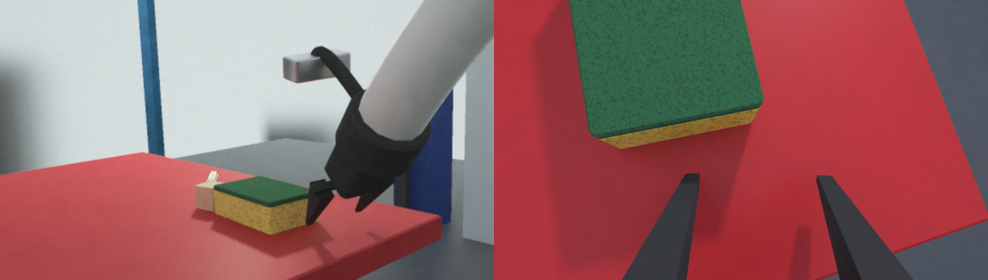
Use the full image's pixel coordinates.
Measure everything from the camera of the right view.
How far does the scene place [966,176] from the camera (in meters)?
0.176

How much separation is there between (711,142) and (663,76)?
0.157ft

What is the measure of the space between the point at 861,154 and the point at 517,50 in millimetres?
192

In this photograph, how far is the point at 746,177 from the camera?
165 mm

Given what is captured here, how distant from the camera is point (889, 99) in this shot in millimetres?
180

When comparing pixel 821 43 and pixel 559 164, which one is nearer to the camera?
pixel 559 164

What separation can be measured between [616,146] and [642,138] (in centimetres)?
1.5

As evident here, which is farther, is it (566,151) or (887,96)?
(887,96)

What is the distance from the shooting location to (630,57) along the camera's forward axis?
0.433 ft

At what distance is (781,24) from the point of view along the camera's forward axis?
181 millimetres

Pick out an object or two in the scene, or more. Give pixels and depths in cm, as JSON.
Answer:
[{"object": "sponge", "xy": [664, 68], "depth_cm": 13.2}]

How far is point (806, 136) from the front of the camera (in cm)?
17.2

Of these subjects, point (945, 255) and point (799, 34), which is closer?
point (799, 34)

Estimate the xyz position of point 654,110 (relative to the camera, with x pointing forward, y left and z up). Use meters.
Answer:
(0.129, 0.035, 0.012)

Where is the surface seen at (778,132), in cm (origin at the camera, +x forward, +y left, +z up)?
(17.1, -2.0, 0.4)

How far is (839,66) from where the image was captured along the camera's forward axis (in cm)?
18.0

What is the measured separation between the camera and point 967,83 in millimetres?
1184

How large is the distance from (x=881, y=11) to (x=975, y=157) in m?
1.226
